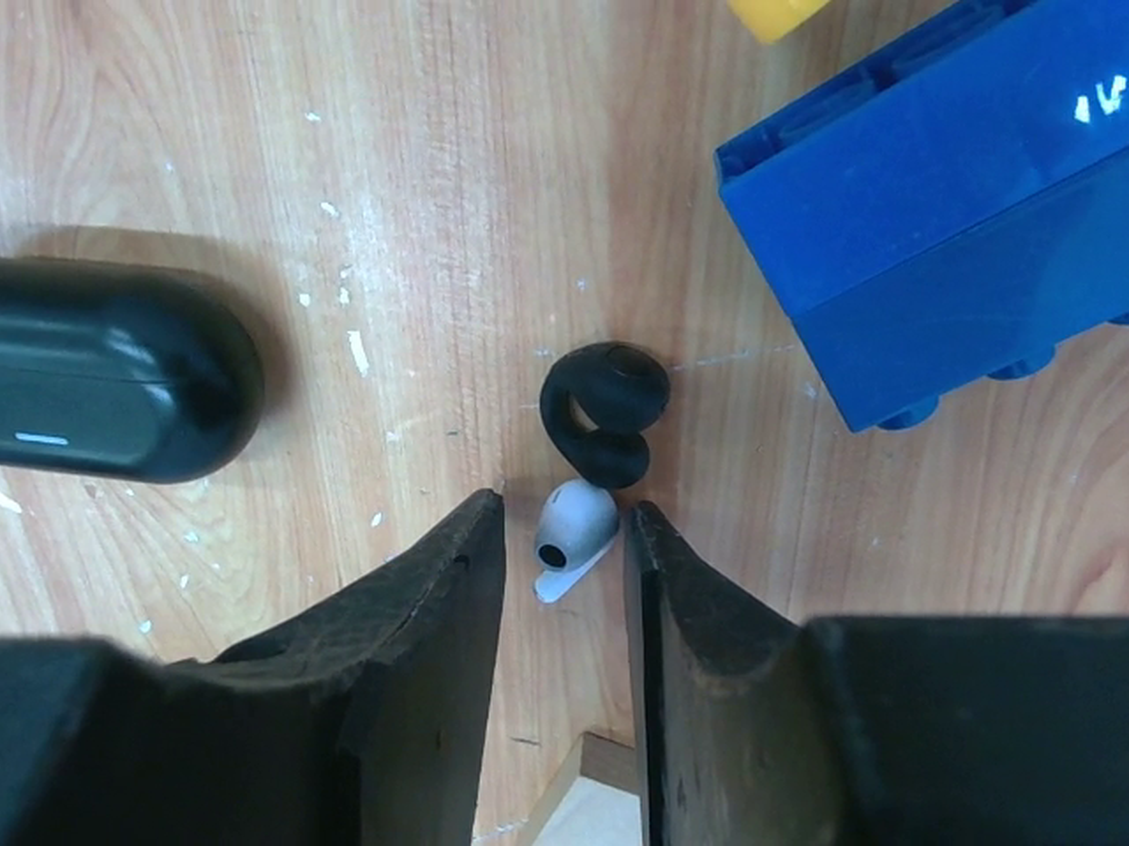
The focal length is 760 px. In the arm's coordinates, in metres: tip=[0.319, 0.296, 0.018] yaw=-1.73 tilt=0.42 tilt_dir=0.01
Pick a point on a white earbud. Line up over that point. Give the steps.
White earbud: pixel (581, 515)
Going straight down, the gripper lands at: (561, 509)
Error right in the picture ~ 0.004 m
Error up in the picture ~ 0.004 m
Picture right, in the arm's axes = (cos(yaw), sin(yaw)) = (cos(-1.73), sin(-1.73)) = (-0.159, -0.987)
Picture up, in the arm's axes = (-sin(yaw), cos(yaw)) = (0.987, -0.159)
Move = error right * picture right + error up * picture up = 0.004 * (-0.159, -0.987) + 0.004 * (0.987, -0.159) = (0.003, -0.005) m
New position = tip + move = (0.319, 0.296) + (0.003, -0.005) = (0.322, 0.291) m
Length of the move = sqrt(0.003**2 + (-0.005)**2) = 0.006 m
Lined up to begin with (within 0.02 m)? 0.006 < 0.02, so yes
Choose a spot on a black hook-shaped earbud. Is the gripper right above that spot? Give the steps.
Black hook-shaped earbud: pixel (607, 379)
Going straight down, the gripper lands at: (561, 509)
Error right in the picture ~ 0.009 m
Error up in the picture ~ 0.031 m
Picture right, in the arm's axes = (cos(yaw), sin(yaw)) = (cos(-1.73), sin(-1.73)) = (-0.159, -0.987)
Picture up, in the arm's axes = (-sin(yaw), cos(yaw)) = (0.987, -0.159)
Move = error right * picture right + error up * picture up = 0.009 * (-0.159, -0.987) + 0.031 * (0.987, -0.159) = (0.029, -0.014) m
New position = tip + move = (0.319, 0.296) + (0.029, -0.014) = (0.348, 0.282) m
Length of the move = sqrt(0.029**2 + (-0.014)**2) = 0.032 m
Lined up (within 0.02 m)? 0.032 >= 0.02, so no
